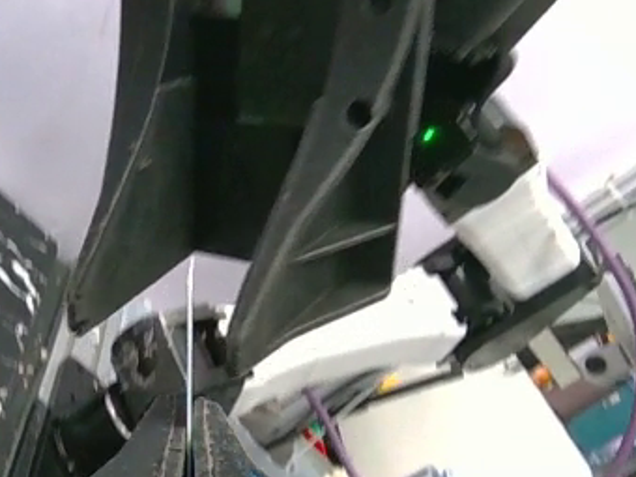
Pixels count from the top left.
### What's the camera's distance to pixel x=264, y=55? [centimeters]
~25 cm

### Which is closest to the camera between pixel x=522, y=289 and pixel x=19, y=184?
pixel x=522, y=289

### Does pixel x=502, y=88 sit beyond the 30 cm mark from the camera?
yes

### Check: pixel x=96, y=457 nearer than 100 cm to camera?
yes

### Distance from pixel x=522, y=289 to pixel x=569, y=429? [centimeters]
~256 cm

### Which is the closer of the two, pixel x=569, y=429 or pixel x=85, y=391?
pixel x=85, y=391

